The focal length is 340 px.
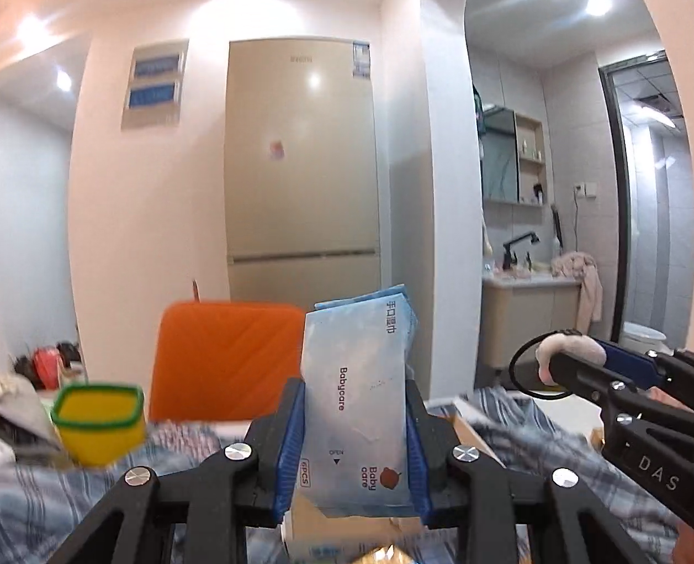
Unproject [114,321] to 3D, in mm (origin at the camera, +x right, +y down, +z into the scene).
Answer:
(-1154, 178, 1391)

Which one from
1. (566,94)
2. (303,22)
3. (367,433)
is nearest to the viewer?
(367,433)

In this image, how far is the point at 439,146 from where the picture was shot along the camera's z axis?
1253mm

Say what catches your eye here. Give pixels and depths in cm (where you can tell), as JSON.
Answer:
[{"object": "hair tie", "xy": [570, 349]}, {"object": "yellow tub", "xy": [98, 424], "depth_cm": 30.6}, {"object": "orange chair", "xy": [228, 358], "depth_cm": 58.3}]

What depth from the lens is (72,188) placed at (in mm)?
1251

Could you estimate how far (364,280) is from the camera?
3.801ft

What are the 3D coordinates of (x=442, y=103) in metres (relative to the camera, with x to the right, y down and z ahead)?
(0.394, -0.749, 1.234)

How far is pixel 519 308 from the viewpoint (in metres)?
1.421

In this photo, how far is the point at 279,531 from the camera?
27.5 cm

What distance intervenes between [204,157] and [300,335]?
49.04 inches

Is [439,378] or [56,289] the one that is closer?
[439,378]

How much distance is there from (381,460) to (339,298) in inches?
41.27

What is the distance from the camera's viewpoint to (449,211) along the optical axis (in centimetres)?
129.4

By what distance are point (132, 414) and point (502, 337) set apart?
1.470 metres

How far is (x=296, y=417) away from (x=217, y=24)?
1.995m

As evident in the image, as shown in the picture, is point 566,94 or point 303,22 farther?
point 566,94

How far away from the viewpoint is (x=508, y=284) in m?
1.388

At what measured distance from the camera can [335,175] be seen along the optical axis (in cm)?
109.3
